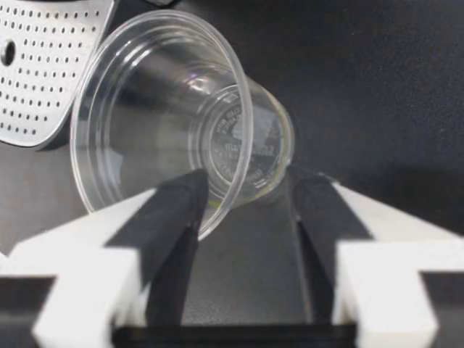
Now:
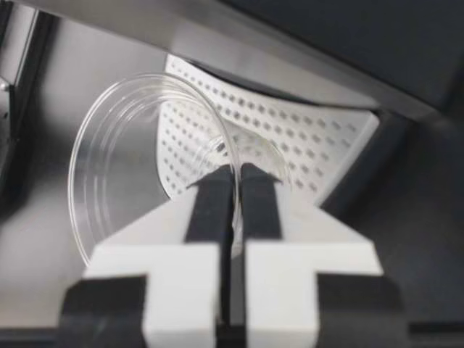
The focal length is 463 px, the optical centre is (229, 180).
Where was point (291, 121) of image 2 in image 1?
[53, 18]
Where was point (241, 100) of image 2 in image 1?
[13, 8]
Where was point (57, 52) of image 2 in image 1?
out of view
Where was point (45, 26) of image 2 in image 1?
out of view
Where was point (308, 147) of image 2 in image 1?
[67, 39]
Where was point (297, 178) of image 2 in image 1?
[62, 70]
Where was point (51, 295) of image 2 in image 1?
out of view
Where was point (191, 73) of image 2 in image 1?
out of view
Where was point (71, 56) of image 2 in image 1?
out of view
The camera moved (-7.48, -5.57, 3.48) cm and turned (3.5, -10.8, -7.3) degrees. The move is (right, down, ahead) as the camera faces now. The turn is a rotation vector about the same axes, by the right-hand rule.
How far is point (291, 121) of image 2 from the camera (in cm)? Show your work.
In image 1: (53, 18)
Lens distortion: small
Without the rotation = (53, 18) rotated by (-3.5, 10.8, 7.3) degrees = (168, 42)
Disparity in x = 168 - 291 = -123 px
Pixels from centre = 168 - 229 = -61 px
Depth = (focal length * move right - pixels from centre * move ahead) / disparity = (463 * (-7.48) - (-61) * 3.48) / (-123) = (-3463.24 - (-212.28)) / (-123) = -3250.96 / (-123) = 26.4 cm
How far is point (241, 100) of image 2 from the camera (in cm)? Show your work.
In image 1: (13, 8)
Lens distortion: small
Without the rotation = (13, 8) rotated by (-3.5, 10.8, 7.3) degrees = (134, 30)
Disparity in x = 134 - 241 = -107 px
Pixels from centre = 134 - 229 = -95 px
Depth = (focal length * move right - pixels from centre * move ahead) / disparity = (463 * (-7.48) - (-95) * 3.48) / (-107) = (-3463.24 - (-330.6)) / (-107) = -3132.64 / (-107) = 29.3 cm
